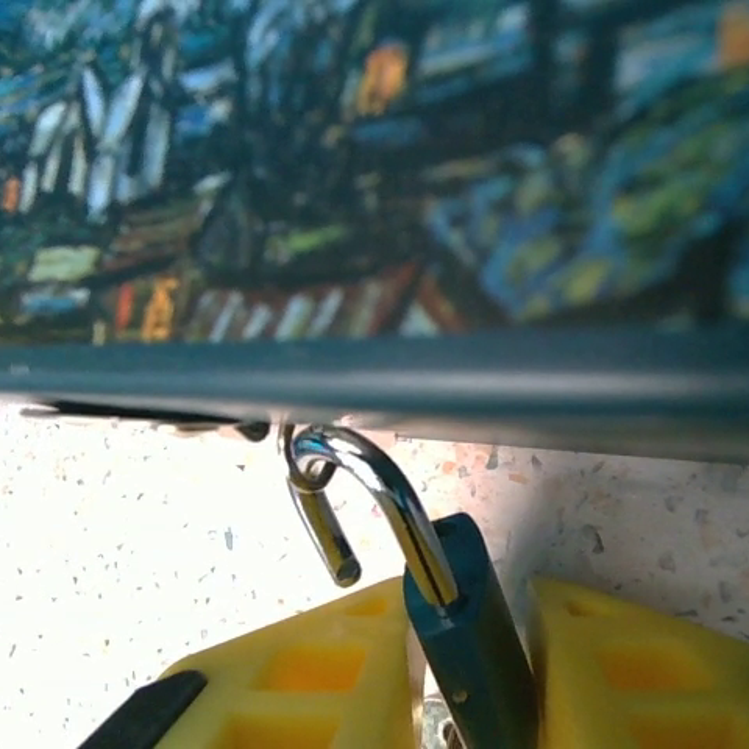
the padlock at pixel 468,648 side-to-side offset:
1 millimetre left.
